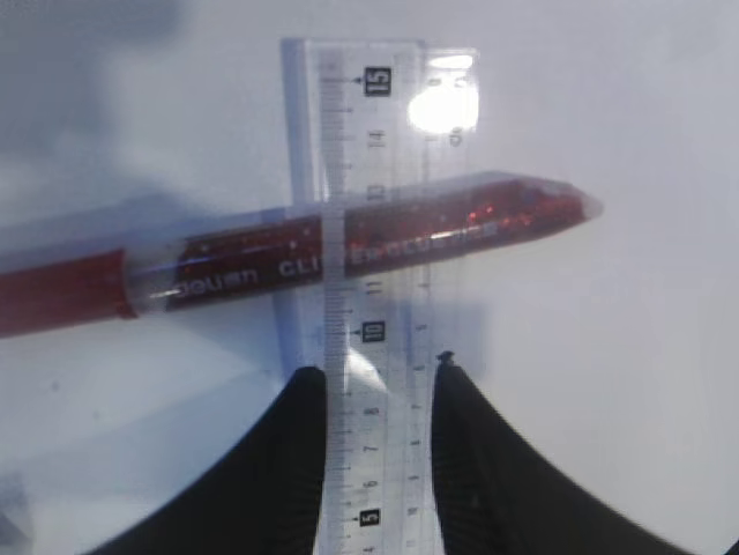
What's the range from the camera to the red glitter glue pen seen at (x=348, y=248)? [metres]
Depth: 0.112 metres.
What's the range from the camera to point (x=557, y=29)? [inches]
4.7 inches.
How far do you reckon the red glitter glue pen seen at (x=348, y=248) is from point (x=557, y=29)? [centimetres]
About 6.3 centimetres, straight-line.
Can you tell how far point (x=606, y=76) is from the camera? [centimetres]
Roughly 12.4 centimetres.
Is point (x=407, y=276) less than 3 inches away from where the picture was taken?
No
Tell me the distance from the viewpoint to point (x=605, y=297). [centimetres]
That's 13.8 centimetres.
